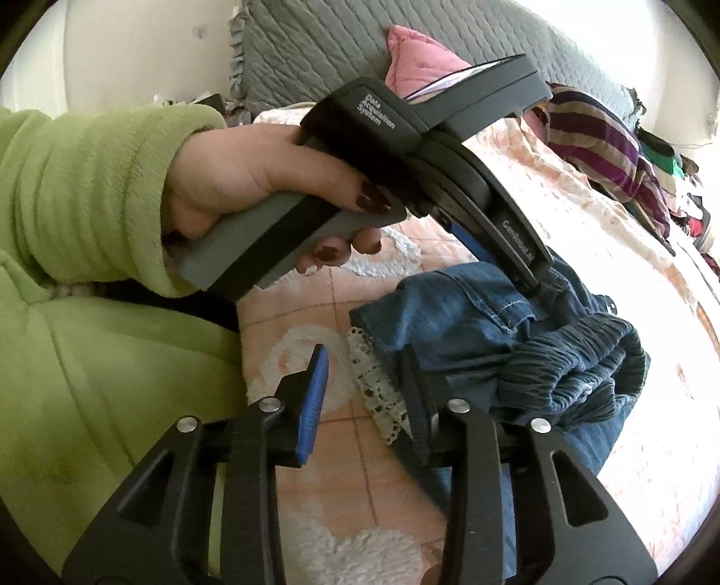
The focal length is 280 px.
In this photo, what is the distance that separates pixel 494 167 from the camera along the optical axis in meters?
0.46

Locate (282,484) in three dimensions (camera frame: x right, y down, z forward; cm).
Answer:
(-4.1, 10.5, 11.6)

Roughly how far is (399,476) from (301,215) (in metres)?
0.14

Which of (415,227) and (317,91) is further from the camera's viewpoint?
(317,91)

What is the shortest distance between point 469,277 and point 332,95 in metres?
0.13

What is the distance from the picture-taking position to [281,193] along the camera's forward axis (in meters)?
0.12

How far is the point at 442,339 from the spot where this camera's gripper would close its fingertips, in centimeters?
4.5

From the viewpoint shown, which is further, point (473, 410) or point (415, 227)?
point (415, 227)

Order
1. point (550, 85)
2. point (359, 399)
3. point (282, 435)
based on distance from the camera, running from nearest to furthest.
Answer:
point (282, 435), point (359, 399), point (550, 85)

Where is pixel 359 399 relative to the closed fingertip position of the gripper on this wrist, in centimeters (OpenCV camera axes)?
(-0.1, 2.6, 1.7)

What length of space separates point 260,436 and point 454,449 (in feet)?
0.17

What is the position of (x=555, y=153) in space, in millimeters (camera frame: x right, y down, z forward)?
(517, -353, 531)

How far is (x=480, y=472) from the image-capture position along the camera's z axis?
0.161 ft

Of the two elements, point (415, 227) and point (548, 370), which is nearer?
point (548, 370)

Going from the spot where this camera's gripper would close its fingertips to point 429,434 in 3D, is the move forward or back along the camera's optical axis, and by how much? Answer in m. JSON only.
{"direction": "back", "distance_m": 0.059}

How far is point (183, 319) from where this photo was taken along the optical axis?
0.587 ft

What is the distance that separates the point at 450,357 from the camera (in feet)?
0.44

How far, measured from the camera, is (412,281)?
164mm

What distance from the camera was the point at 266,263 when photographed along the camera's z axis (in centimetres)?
13.2

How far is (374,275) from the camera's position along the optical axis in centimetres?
21.7

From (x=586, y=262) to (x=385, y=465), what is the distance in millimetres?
373

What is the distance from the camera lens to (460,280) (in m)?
0.16

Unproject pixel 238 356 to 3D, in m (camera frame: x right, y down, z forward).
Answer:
(-0.096, 0.055, 0.200)

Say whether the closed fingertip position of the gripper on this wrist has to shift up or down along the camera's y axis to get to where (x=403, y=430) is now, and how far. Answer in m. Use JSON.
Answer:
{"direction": "down", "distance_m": 0.036}

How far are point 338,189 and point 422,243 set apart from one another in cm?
16.7

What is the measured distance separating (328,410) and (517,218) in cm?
13.6

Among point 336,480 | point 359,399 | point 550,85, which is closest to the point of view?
point 336,480
